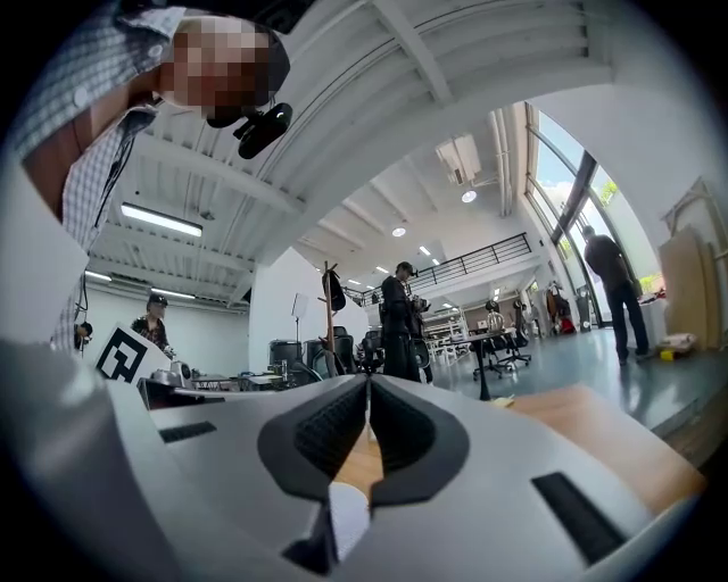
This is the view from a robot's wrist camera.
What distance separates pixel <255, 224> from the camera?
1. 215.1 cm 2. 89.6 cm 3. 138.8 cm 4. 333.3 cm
1. 215.1 cm
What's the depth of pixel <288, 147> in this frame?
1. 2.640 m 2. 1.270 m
2. 1.270 m
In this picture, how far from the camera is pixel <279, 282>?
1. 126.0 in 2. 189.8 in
1. 126.0 in
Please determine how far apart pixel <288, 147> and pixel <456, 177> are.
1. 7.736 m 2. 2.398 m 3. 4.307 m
3. 4.307 m
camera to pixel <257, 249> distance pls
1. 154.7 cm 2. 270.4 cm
2. 270.4 cm
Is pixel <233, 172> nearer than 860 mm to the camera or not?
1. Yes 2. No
2. No
